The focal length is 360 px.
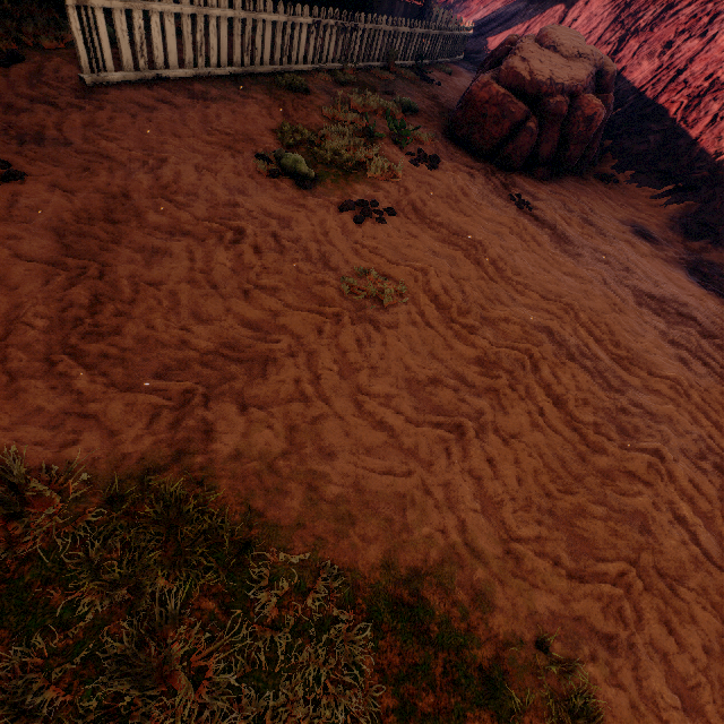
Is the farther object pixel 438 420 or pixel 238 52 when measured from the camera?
pixel 238 52

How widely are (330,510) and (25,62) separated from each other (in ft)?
21.9

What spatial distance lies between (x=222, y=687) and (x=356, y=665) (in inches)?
23.7

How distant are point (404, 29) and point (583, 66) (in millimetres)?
4899

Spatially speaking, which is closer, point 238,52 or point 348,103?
point 238,52

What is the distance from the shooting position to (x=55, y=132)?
3.79m

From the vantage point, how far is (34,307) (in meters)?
2.42

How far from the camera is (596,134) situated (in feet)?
25.9

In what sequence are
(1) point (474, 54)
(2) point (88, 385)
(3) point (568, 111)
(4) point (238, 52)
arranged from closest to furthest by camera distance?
(2) point (88, 385), (4) point (238, 52), (3) point (568, 111), (1) point (474, 54)

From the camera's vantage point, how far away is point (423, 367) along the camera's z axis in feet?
10.2

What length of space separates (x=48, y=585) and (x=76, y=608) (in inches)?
6.8

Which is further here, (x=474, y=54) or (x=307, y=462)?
(x=474, y=54)

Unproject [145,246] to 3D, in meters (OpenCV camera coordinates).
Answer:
(-1.86, -1.00, 3.11)

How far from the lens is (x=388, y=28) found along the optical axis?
29.0ft

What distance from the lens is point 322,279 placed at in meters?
3.46

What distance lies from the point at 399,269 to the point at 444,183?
2.90 meters

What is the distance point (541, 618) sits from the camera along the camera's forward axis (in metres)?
2.11

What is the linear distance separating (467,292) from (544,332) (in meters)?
0.95

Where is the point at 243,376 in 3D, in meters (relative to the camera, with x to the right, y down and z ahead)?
(-0.84, 0.10, 2.56)

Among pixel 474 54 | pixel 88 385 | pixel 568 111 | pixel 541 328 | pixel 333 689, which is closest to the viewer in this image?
pixel 333 689

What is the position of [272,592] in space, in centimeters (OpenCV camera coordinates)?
(-44, 112, 176)

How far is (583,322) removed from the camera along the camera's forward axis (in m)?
4.32

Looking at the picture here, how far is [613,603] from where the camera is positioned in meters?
2.27
